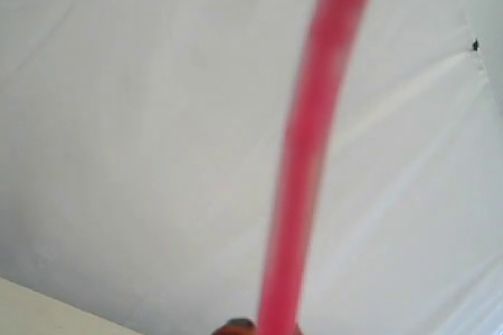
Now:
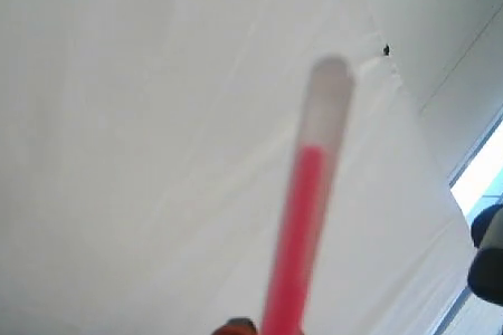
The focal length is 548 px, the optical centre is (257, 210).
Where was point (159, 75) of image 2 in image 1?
[243, 57]
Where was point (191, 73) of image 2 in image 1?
[275, 57]
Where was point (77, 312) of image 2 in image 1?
[144, 282]
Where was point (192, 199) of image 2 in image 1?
[263, 183]
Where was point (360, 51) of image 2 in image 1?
[447, 45]
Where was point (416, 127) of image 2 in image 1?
[498, 129]
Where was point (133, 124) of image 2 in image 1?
[214, 104]
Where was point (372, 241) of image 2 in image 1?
[440, 243]
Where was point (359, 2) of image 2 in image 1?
out of view
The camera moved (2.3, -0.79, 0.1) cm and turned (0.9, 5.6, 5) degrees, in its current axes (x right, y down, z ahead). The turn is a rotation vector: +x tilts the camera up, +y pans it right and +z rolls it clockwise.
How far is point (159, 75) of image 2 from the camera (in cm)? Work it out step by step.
Same point in image 1: (243, 57)
Lens distortion: small
Without the rotation = (243, 57) rotated by (-0.9, -5.6, -5) degrees = (176, 69)
Parallax in x = 176 - 159 = 17 px
Pixels from centre = 176 - 257 = -81 px
Depth = (focal length * move right - pixels from centre * move ahead) / parallax = (548 * 2.3 - (-81) * 0.1) / 17 = (1260.4 - (-8.1)) / 17 = 1268.5 / 17 = 74.6 cm
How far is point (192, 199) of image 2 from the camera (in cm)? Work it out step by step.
Same point in image 1: (263, 183)
Lens distortion: small
Without the rotation = (263, 183) rotated by (-0.9, -5.6, -5) degrees = (207, 193)
Parallax in x = 207 - 192 = 15 px
Pixels from centre = 207 - 257 = -50 px
Depth = (focal length * move right - pixels from centre * move ahead) / parallax = (548 * 2.3 - (-50) * 0.1) / 15 = (1260.4 - (-5)) / 15 = 1265.4 / 15 = 84.4 cm
